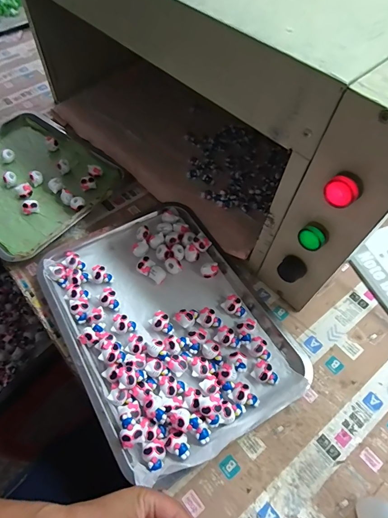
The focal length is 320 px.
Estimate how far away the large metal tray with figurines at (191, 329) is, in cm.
44.0
